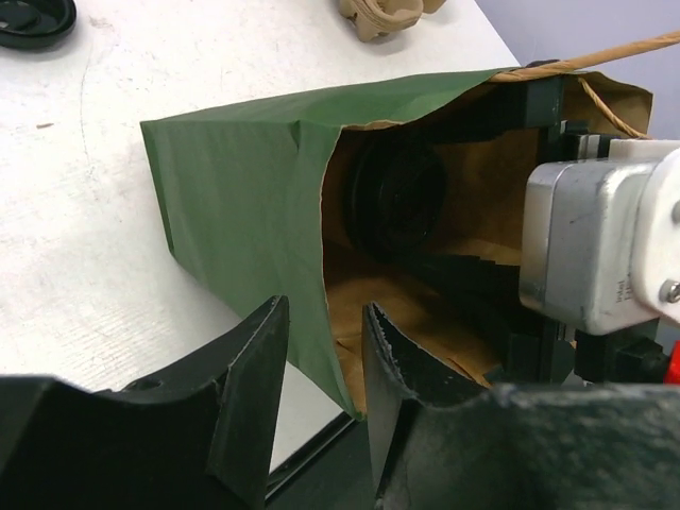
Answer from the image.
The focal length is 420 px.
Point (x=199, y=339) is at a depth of 0.346m.
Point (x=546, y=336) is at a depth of 0.165m.
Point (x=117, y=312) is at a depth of 0.326m.
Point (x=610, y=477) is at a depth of 0.029m.
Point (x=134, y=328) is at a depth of 0.327m.
